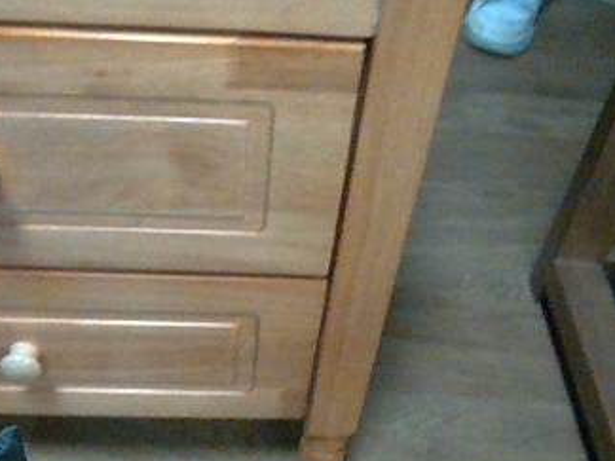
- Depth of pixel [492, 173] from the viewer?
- approx. 0.937 m
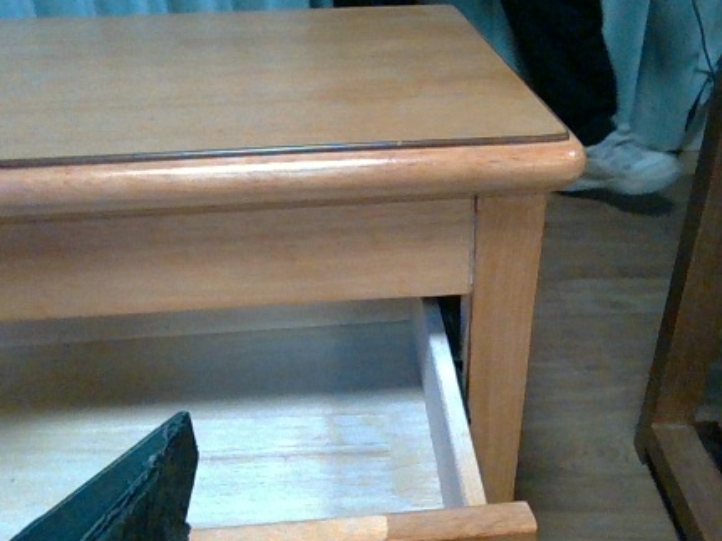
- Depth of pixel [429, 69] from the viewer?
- approx. 0.454 m
